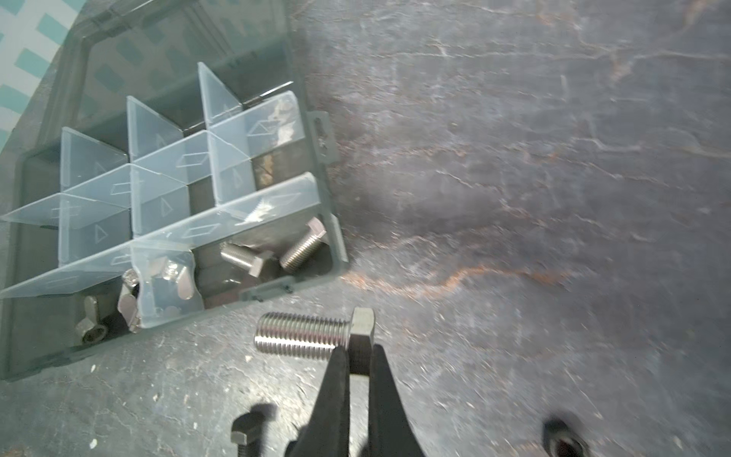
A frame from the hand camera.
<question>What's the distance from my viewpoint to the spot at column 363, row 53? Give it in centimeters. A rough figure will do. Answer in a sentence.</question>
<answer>In this image, the depth of the spot at column 363, row 53 is roughly 25 centimeters.</answer>
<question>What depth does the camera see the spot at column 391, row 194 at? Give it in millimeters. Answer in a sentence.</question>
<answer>From the viewpoint of this photo, the spot at column 391, row 194 is 219 millimeters away.</answer>
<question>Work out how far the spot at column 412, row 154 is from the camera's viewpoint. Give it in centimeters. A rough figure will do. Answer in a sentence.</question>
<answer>The estimated depth of the spot at column 412, row 154 from the camera is 22 centimeters.</answer>
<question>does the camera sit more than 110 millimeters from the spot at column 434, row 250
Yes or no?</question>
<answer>Yes</answer>
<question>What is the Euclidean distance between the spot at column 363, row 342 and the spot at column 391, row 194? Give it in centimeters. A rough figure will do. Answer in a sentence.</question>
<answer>Going straight from the spot at column 363, row 342 to the spot at column 391, row 194 covers 14 centimeters.</answer>
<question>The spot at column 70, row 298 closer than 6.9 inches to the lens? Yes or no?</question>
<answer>No</answer>
